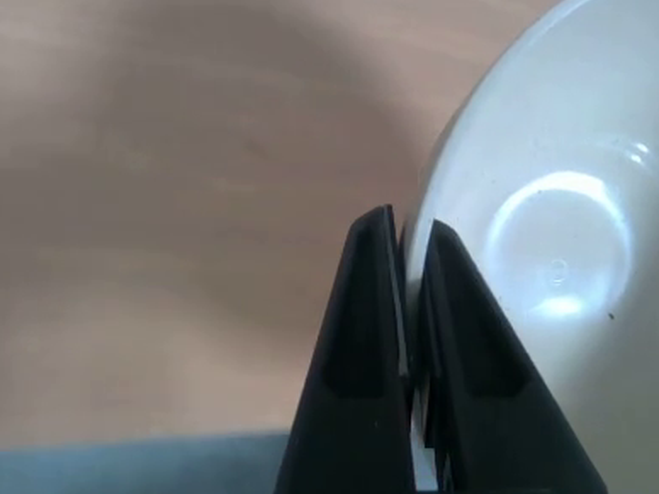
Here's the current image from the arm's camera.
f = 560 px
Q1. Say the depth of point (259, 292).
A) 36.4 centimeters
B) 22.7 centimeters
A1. B)

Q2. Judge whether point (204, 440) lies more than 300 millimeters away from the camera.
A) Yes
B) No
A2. B)

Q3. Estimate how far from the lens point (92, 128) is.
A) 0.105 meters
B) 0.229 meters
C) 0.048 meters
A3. B)

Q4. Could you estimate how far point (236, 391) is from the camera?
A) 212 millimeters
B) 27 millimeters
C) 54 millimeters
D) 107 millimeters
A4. A)

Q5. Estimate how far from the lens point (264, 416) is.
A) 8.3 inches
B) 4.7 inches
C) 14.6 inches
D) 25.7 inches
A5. A)

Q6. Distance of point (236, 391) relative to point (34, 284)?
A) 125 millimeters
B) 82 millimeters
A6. B)

